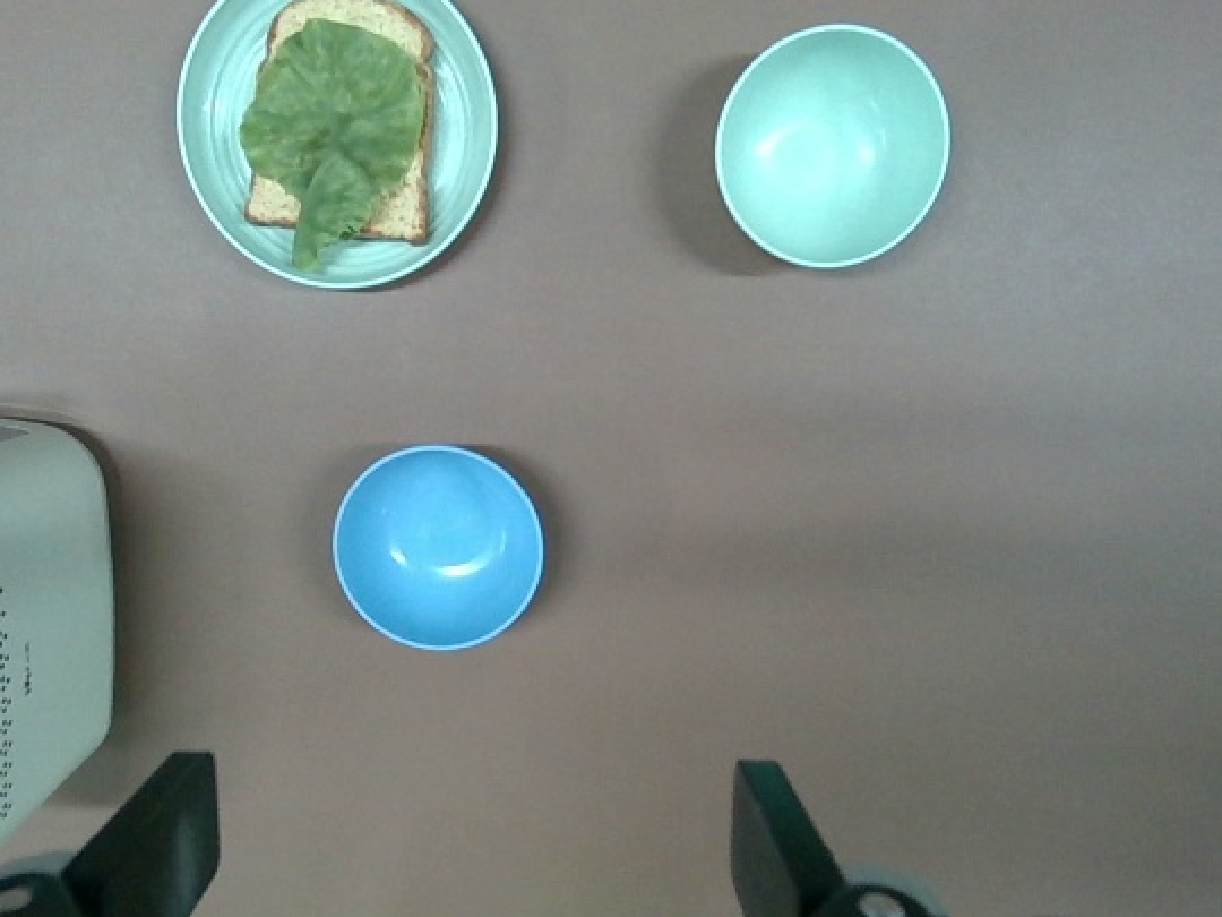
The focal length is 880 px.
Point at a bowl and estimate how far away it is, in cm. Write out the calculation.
Location: (833, 139)
Edge pixels: (832, 26), (832, 266)
Size in pixels = 266 − 26 = 240 px
Physical size ≈ 13.6 cm
Depth = focal length × physical size / size in pixels = 880 × 13.6 / 240 = 49.9 cm
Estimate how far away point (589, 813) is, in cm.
65.2
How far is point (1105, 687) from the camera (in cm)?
62.0
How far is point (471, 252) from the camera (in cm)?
57.7
